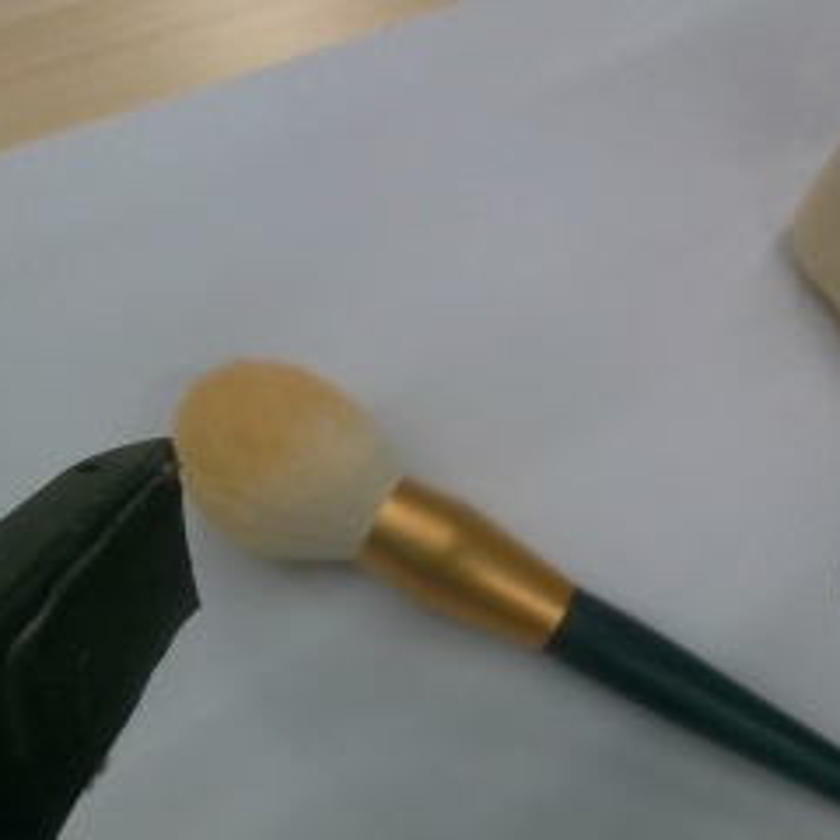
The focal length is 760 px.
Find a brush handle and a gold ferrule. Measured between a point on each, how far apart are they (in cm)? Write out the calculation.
Brush handle: pixel (607, 645), depth ≈ 16.4 cm
Gold ferrule: pixel (435, 551), depth ≈ 16.3 cm
Gap across the image ≈ 4.3 cm
Depth gap = 16.4 - 16.3 = 0.1 cm
Total distance = √(gap across the image² + depth gap²) = √(4.3² + 0.1²) = 4.3 cm
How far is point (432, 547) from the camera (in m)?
0.163
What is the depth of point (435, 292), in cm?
21.7
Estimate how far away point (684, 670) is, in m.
0.166
